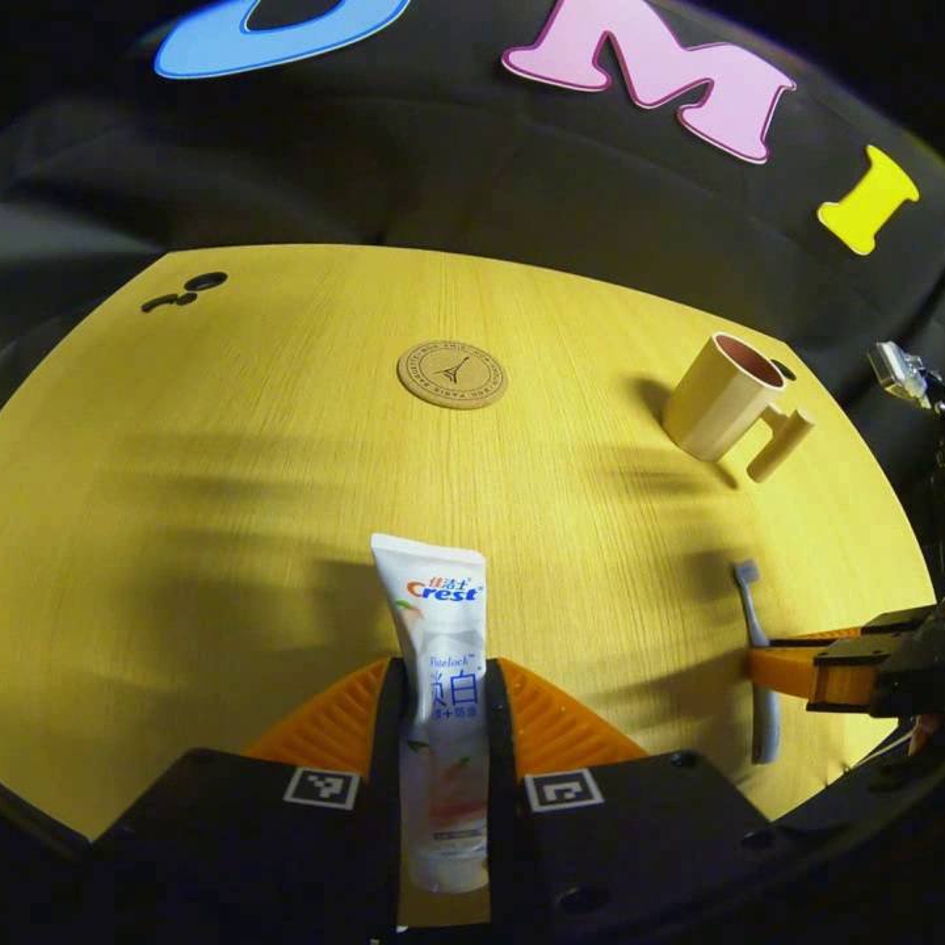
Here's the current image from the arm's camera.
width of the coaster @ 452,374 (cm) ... 9.3
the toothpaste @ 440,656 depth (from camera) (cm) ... 11.9
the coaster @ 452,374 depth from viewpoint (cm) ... 33.8
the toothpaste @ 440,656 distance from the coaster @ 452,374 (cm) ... 27.2
